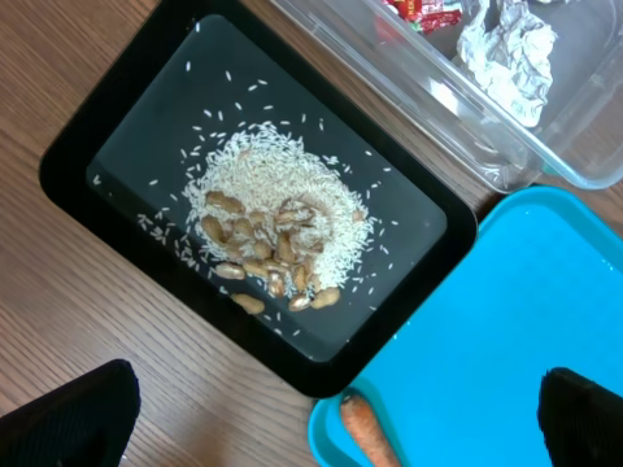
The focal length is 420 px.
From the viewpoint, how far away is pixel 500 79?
0.925ft

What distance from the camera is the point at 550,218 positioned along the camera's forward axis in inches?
13.01

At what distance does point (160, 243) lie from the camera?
0.341m

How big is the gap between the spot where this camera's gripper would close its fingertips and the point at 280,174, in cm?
24.7

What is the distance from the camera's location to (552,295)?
34.0cm

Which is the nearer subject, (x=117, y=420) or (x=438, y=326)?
(x=117, y=420)

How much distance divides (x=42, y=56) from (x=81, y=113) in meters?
0.079

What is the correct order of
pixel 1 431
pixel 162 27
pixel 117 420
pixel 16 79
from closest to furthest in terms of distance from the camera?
pixel 1 431, pixel 117 420, pixel 162 27, pixel 16 79

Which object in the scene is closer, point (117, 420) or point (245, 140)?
point (117, 420)

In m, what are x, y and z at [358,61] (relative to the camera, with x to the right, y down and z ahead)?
(0.036, -0.130, 0.316)

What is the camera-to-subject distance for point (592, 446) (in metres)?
0.074

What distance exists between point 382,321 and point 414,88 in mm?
184

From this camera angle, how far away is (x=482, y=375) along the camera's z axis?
0.353m

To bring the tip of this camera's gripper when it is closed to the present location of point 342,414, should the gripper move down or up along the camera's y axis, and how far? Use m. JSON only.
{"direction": "down", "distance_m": 0.118}

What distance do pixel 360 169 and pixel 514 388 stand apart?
0.233 meters

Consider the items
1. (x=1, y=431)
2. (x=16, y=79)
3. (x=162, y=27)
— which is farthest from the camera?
(x=16, y=79)

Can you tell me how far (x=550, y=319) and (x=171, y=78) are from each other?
14.25 inches

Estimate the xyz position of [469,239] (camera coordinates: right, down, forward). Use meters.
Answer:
(0.121, 0.004, 0.315)

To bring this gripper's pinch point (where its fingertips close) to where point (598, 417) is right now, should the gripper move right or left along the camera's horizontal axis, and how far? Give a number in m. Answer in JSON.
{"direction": "right", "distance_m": 0.046}

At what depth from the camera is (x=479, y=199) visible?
333 mm

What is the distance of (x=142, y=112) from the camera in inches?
12.87

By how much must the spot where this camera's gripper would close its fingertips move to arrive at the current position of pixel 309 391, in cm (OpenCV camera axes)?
(-0.7, 9.3, 24.3)

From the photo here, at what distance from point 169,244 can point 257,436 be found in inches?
7.17

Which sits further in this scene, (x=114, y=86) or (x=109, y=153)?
(x=109, y=153)

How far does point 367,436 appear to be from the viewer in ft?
1.150

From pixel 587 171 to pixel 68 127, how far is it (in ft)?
1.100

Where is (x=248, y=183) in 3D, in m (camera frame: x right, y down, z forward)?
(-0.048, -0.038, 0.329)
